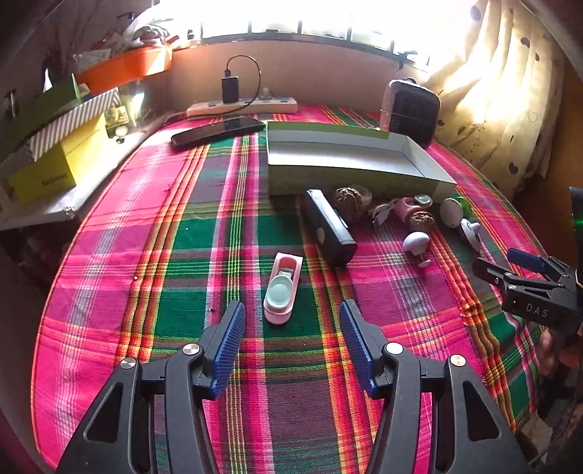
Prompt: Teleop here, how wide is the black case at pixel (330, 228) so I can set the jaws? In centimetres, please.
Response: 2.3 centimetres

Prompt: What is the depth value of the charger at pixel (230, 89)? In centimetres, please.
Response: 40.2 centimetres

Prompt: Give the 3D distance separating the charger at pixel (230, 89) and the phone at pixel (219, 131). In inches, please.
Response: 7.4 inches

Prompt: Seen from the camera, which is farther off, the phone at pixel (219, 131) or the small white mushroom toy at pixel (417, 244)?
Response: The phone

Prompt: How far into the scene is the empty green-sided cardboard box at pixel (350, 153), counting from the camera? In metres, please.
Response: 0.307 metres

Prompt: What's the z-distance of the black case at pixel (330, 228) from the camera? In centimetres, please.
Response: 16.1 centimetres

